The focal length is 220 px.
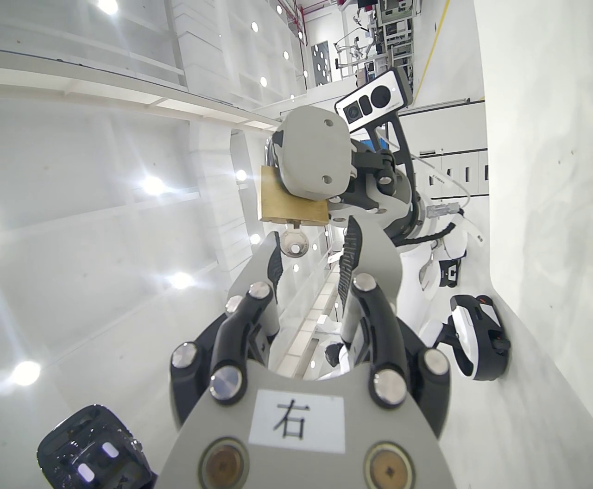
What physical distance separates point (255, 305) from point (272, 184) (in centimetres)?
9.0

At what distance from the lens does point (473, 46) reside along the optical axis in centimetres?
195.0

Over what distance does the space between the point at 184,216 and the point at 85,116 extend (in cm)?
178.4

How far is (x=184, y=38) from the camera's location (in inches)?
144.50

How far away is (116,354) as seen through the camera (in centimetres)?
252.1

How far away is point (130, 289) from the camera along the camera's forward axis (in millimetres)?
2822

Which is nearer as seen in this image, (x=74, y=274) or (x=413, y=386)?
(x=413, y=386)

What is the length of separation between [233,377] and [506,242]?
50.2cm

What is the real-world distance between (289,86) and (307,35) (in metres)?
1.877

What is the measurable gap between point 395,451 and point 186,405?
64 mm

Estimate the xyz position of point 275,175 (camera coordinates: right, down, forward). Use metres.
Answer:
(-0.016, -0.038, 0.157)

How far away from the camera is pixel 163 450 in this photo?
2.785m

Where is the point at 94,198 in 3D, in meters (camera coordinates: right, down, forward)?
(-2.497, -0.358, 2.544)

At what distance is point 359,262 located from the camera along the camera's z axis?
0.351 feet

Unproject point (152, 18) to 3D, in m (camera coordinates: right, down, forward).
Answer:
(-2.469, -3.542, 3.391)

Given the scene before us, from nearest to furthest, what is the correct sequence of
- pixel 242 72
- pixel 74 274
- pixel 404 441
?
pixel 404 441
pixel 74 274
pixel 242 72

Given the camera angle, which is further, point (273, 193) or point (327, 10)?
point (327, 10)

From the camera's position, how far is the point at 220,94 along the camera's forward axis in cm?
428.6

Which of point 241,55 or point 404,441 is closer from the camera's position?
point 404,441

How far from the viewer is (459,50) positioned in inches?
91.77

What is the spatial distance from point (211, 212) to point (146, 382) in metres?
2.759

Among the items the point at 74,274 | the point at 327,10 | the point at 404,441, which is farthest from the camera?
the point at 327,10

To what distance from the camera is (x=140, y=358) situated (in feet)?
9.250
